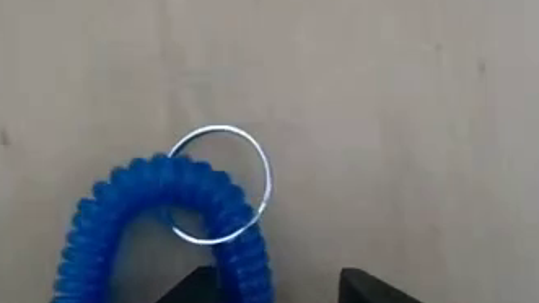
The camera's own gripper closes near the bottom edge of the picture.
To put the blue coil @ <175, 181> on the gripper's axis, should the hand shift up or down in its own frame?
Shift up.
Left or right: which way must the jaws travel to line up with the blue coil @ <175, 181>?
Left, that's it.
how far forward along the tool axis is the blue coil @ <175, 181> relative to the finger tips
0.5 cm from the fingertips.
